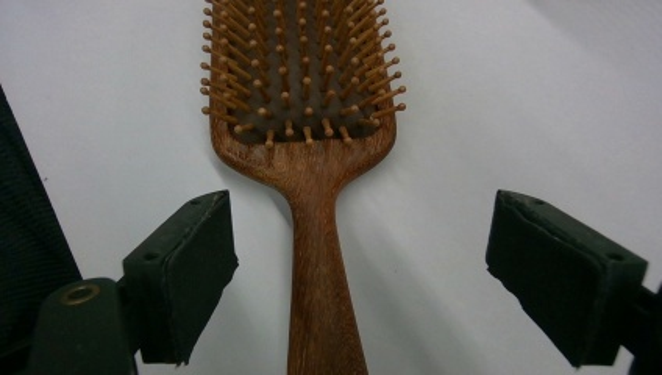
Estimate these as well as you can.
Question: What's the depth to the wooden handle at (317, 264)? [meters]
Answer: 0.128 m.

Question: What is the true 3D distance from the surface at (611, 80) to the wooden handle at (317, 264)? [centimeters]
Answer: 19.7 cm.

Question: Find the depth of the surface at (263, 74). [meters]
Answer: 0.154 m.

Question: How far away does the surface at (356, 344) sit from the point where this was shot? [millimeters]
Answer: 119 mm.

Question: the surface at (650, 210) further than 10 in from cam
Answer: No.

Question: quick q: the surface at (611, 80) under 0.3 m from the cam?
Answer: Yes.

